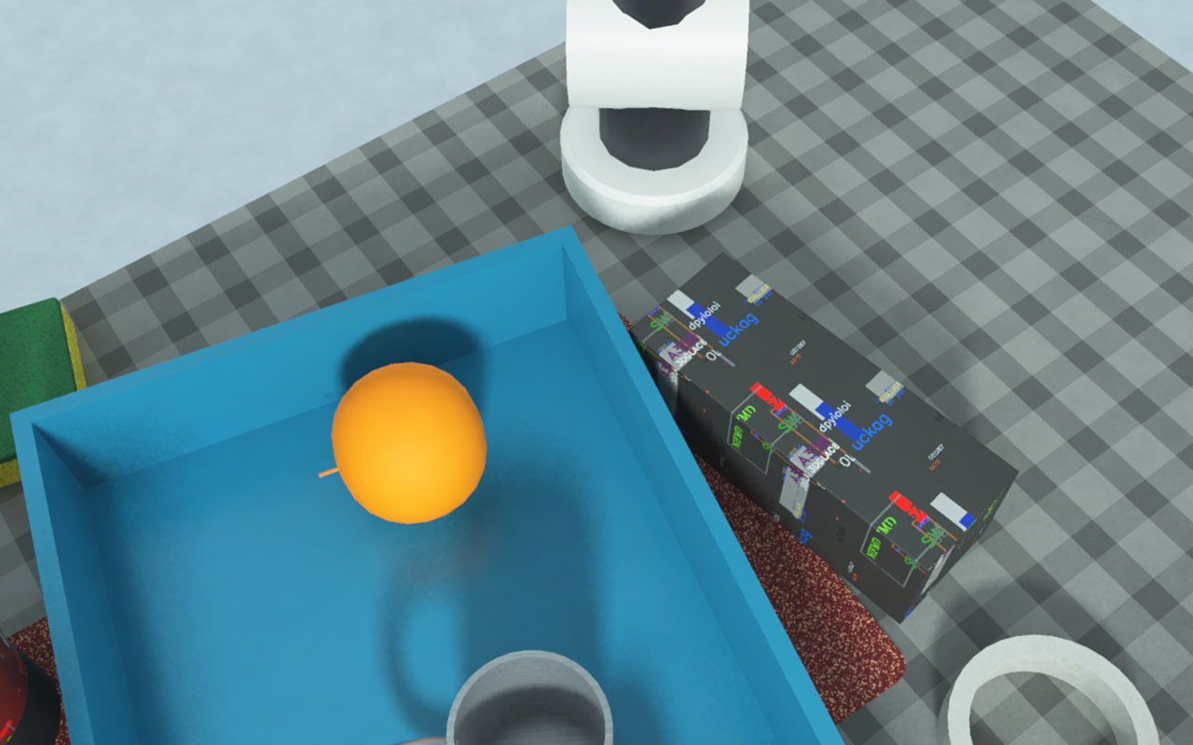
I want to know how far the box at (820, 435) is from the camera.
60.2 cm
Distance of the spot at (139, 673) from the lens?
61.3 cm
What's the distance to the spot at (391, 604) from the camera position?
63.1 cm
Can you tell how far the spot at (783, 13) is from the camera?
86.5 cm
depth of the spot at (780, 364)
62.5 cm
